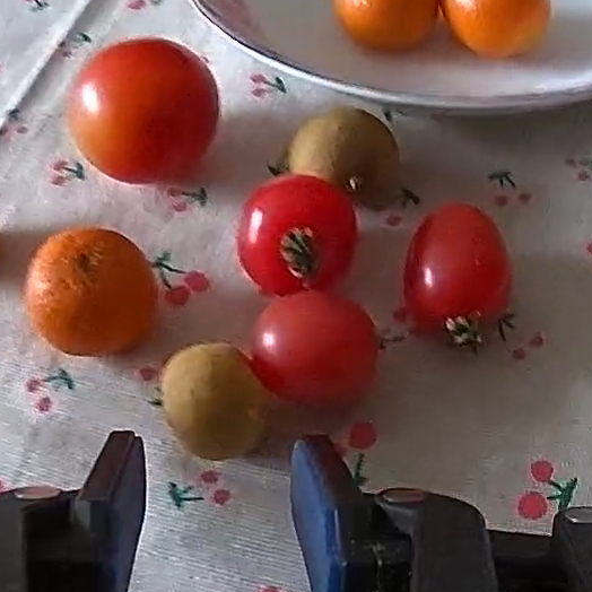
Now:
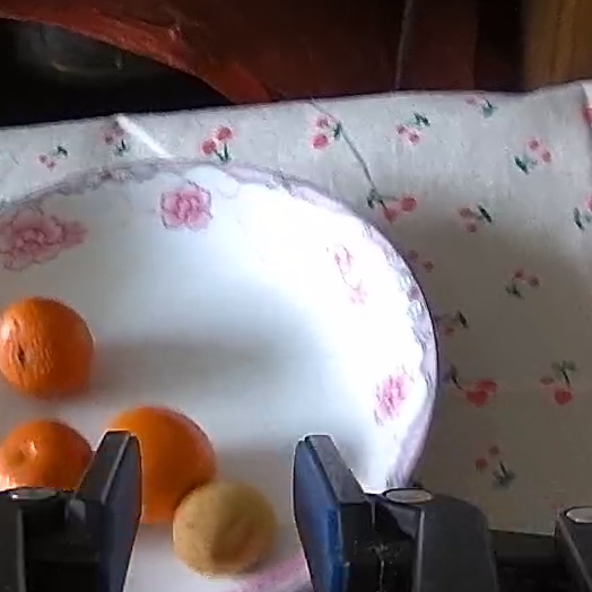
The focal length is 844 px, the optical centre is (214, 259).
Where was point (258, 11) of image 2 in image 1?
out of view
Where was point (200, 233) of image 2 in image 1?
out of view
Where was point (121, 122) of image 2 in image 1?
out of view
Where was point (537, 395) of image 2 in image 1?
out of view
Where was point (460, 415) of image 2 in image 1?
out of view
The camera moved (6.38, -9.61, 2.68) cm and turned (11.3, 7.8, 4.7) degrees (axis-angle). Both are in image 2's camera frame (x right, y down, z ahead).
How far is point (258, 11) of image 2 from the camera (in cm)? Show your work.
In image 1: out of view, so can't triangulate
Depth by eye ≈ 40.4 cm
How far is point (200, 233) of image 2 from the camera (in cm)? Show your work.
In image 1: out of view, so can't triangulate
Depth by eye ≈ 30.7 cm
